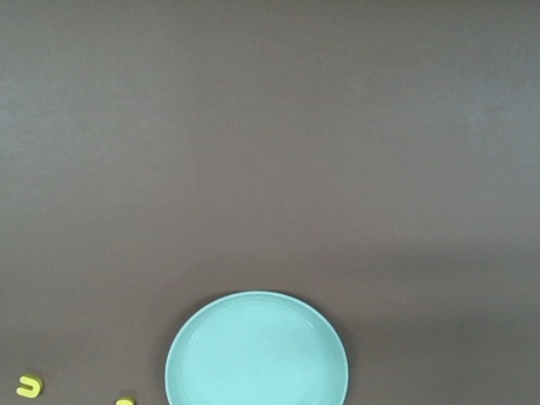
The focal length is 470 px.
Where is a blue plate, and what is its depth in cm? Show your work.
Location: (257, 363)
Edge pixels: (166, 376), (347, 376)
Size in the image = 347 - 166 = 181 px
Actual size ≈ 19.6 cm
Depth = focal length × actual size / size in the image = 470 × 19.6 / 181 = 50.9 cm
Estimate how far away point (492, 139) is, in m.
0.475
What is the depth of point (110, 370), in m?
0.527
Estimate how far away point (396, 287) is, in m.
0.507
